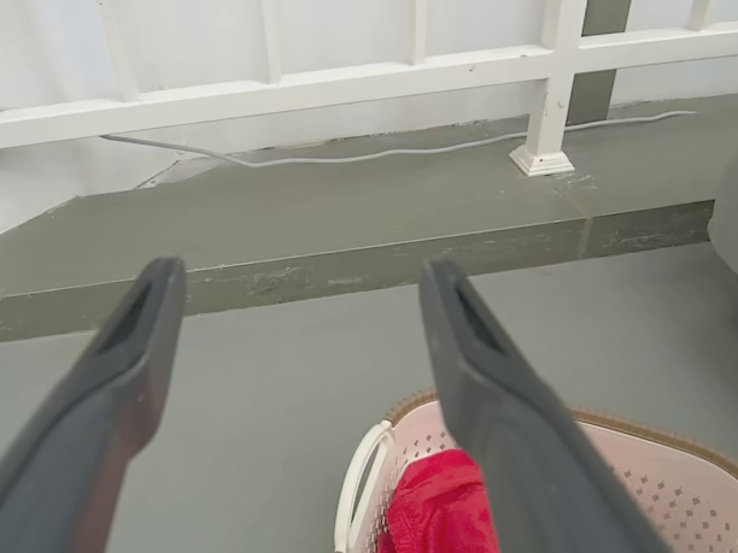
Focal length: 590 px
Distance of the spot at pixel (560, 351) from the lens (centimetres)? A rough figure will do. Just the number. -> 73
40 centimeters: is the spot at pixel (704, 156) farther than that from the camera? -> yes
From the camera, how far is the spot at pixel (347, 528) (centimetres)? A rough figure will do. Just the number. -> 41
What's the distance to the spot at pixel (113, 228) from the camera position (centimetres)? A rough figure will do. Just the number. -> 82
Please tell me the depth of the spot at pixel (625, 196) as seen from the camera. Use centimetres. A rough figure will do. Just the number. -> 85
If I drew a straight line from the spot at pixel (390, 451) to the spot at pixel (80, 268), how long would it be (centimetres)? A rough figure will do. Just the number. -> 50
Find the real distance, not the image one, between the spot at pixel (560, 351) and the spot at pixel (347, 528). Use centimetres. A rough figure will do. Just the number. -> 40
